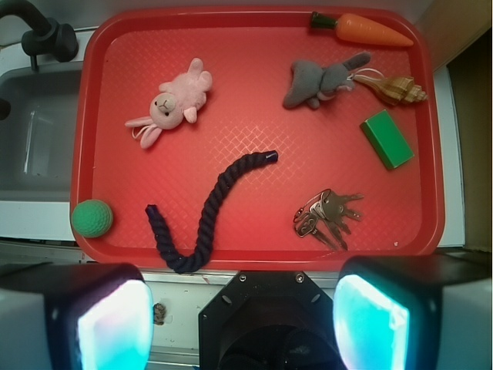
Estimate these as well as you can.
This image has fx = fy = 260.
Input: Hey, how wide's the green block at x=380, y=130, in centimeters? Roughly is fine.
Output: I'd say 3cm.
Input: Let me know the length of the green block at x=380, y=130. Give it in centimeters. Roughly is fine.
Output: 6cm.
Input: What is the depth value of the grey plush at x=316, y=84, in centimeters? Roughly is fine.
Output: That's 27cm.
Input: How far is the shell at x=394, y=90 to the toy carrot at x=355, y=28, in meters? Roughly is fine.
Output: Approximately 0.09m.
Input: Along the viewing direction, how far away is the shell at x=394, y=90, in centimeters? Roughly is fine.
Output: Its depth is about 28cm.
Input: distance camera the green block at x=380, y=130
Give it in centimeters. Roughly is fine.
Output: It's 28cm away.
